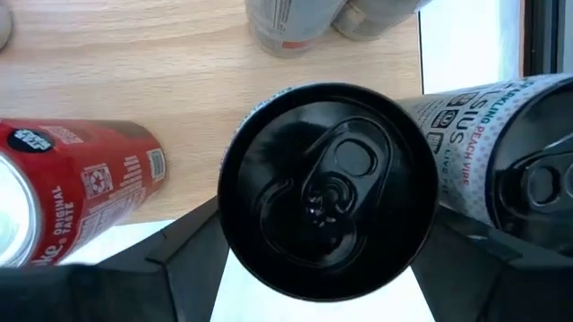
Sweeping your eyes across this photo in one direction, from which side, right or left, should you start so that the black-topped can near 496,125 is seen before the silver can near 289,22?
Right
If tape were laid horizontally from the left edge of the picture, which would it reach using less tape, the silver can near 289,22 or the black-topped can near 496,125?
The silver can
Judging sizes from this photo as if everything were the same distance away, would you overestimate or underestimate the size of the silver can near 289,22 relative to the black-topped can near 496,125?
Underestimate
